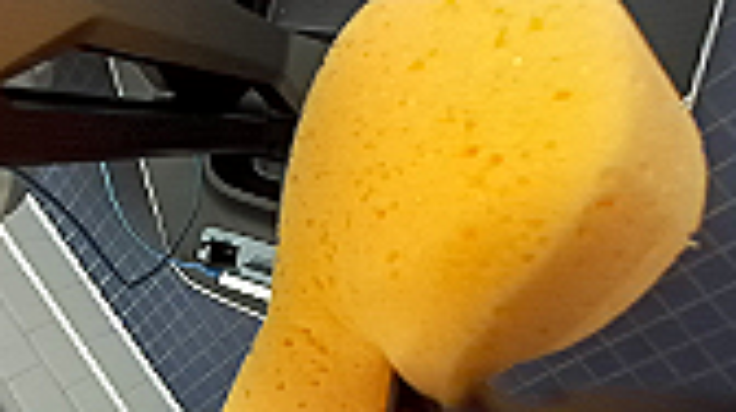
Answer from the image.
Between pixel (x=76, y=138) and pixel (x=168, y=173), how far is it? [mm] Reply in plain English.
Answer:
The straight-line distance between pixel (x=168, y=173) and pixel (x=76, y=138) is 359 millimeters.
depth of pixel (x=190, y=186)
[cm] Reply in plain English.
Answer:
The z-distance from the camera to pixel (x=190, y=186) is 46.6 centimeters.
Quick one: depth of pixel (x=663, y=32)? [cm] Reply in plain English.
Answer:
Measured from the camera, pixel (x=663, y=32) is 30.2 centimeters away.
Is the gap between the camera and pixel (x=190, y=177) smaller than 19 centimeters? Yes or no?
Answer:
no
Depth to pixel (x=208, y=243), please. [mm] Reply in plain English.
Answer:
Seen from the camera, pixel (x=208, y=243) lies at a depth of 458 millimeters.
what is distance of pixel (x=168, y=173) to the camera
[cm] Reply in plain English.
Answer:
The distance between the lens and pixel (x=168, y=173) is 47.4 centimeters.
